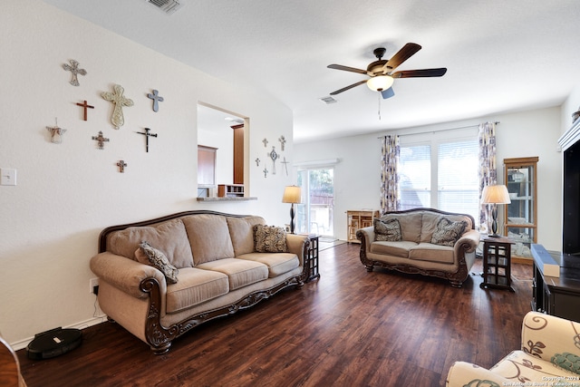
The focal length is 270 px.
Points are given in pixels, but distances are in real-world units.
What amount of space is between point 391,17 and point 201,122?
4.43 metres

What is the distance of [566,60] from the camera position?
121 inches

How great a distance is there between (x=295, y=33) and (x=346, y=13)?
0.52 m

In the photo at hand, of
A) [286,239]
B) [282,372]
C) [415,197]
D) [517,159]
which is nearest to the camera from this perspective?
[282,372]

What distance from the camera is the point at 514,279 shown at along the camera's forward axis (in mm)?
3855

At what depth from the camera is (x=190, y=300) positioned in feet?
7.23

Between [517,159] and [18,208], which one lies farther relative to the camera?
[517,159]

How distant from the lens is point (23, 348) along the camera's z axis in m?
2.11

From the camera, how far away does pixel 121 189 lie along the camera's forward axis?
2723 millimetres

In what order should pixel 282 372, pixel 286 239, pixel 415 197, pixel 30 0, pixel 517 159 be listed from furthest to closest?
pixel 415 197 → pixel 517 159 → pixel 286 239 → pixel 30 0 → pixel 282 372

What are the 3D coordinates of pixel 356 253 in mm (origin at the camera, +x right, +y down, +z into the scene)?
(1407, 1264, 5625)

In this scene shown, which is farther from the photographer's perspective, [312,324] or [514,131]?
[514,131]

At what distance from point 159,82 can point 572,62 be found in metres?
4.82

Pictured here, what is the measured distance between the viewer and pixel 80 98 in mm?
2447

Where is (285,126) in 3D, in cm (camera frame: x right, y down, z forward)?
(-7, -123, 488)

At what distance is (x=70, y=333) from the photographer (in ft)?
7.24

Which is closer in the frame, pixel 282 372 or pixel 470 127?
pixel 282 372

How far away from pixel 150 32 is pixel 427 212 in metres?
4.60

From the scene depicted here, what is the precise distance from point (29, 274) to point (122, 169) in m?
1.14

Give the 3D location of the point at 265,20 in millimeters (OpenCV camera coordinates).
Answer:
(-227, -1576, 2424)

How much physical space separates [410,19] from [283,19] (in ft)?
3.74

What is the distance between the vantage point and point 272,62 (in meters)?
3.18

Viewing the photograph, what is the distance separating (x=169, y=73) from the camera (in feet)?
10.2
